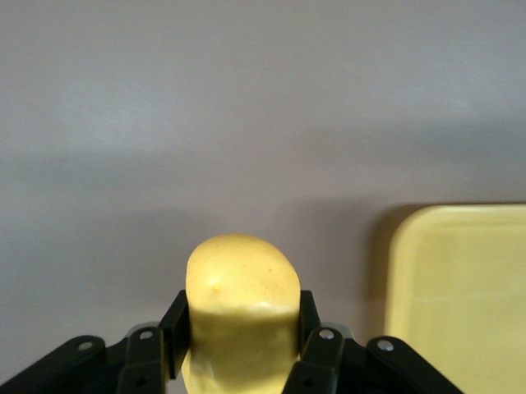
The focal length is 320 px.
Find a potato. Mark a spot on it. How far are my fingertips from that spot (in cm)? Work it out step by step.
Where the fingertips would meet: pixel (245, 320), depth ≈ 16.4 cm
Potato: pixel (240, 304), depth ≈ 12.4 cm
Forward = object depth − fingertip depth = 12.4 − 16.4 = -4.0 cm
Right of the fingertips ≈ 0.1 cm
Down from the fingertips ≈ -2.2 cm
Distance = √(forward² + right² + down²) = √((-4.0)² + 0.1² + (-2.2)²) = 4.6 cm
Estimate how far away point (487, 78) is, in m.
0.23
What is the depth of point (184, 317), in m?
0.14
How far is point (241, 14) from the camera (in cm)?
23.8
